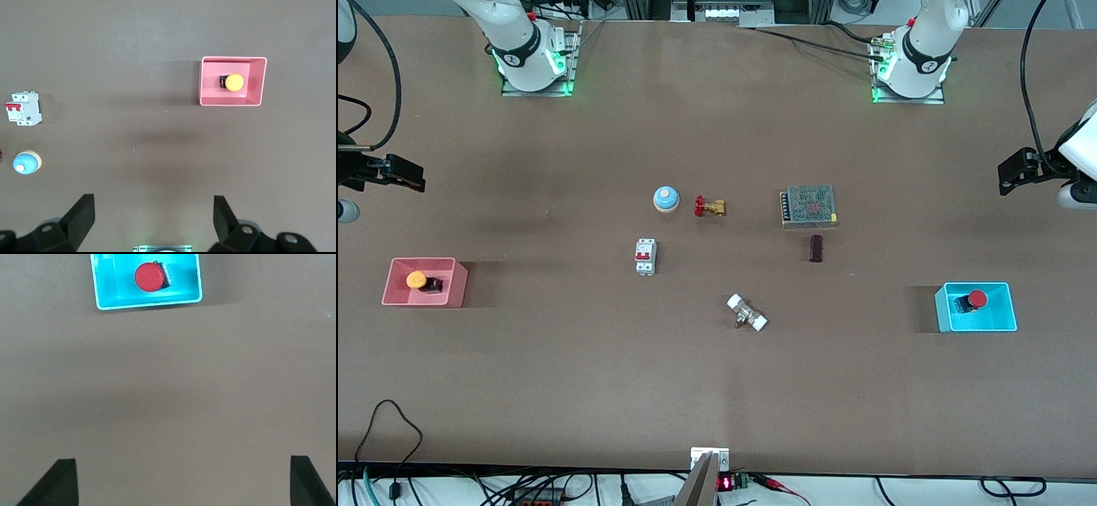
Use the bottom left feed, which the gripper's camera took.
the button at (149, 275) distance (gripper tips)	13.5in.
